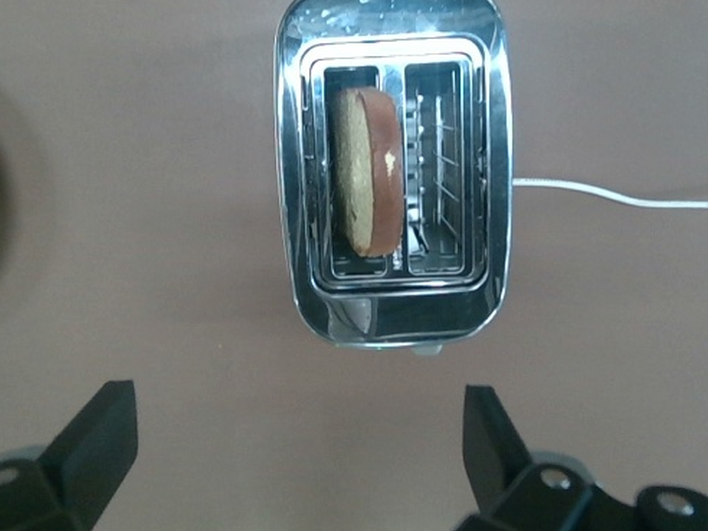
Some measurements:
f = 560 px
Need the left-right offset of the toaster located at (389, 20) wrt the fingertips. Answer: Right 4.2cm
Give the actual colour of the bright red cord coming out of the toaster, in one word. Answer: White
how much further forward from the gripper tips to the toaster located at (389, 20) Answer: 20.6cm
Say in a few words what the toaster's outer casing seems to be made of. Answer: Shiny, polished metal
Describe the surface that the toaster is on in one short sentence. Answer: The toaster is on a plain, brownish-beige surface.
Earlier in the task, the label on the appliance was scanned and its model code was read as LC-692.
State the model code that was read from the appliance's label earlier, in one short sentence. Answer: The model code was LC-692.
